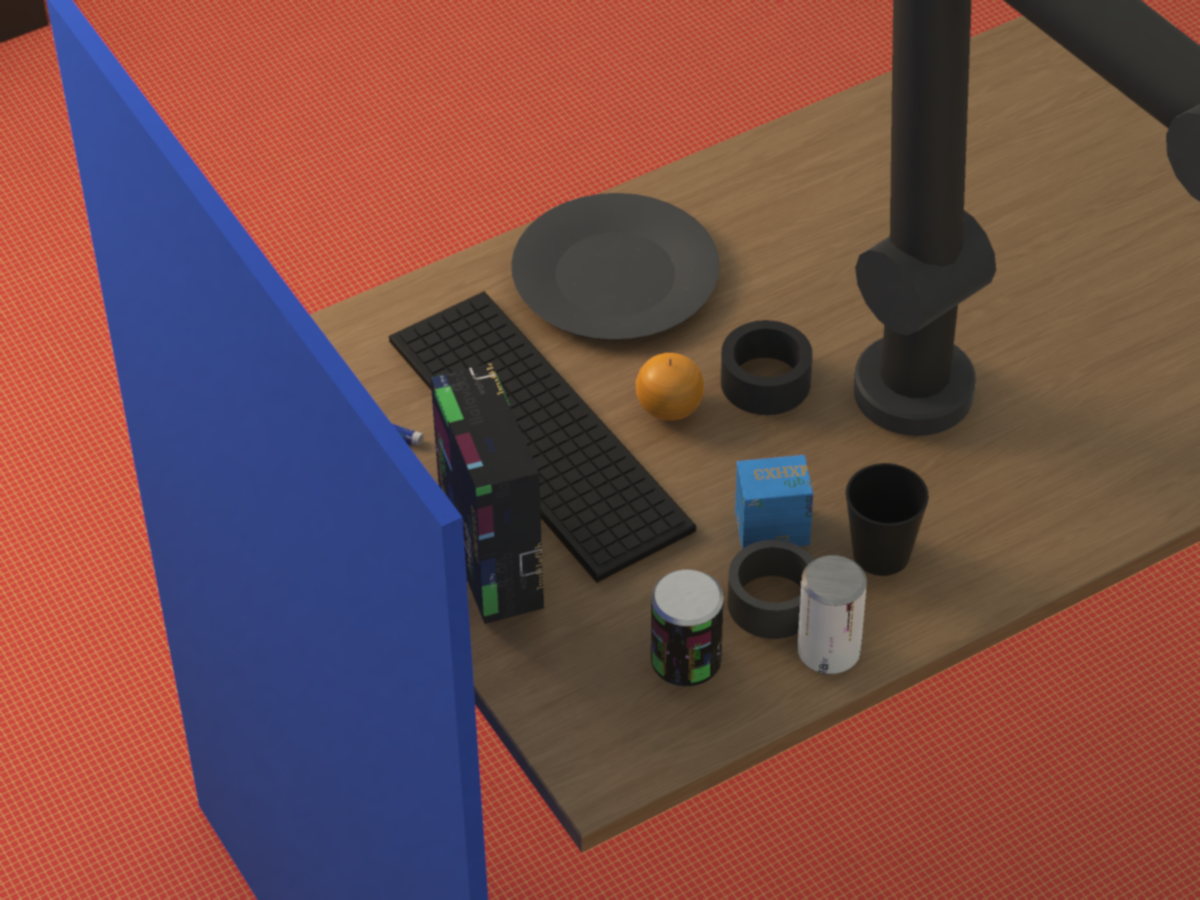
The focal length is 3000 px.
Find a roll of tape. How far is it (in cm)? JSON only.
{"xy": [766, 388], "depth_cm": 334.6}
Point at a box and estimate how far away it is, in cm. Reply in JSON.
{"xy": [490, 491], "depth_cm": 302.9}
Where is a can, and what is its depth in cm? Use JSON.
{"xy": [686, 628], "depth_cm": 304.5}
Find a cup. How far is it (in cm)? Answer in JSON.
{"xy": [885, 516], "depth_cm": 324.1}
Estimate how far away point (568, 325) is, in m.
3.452
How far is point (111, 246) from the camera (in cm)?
317.9
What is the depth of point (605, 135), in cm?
491.8
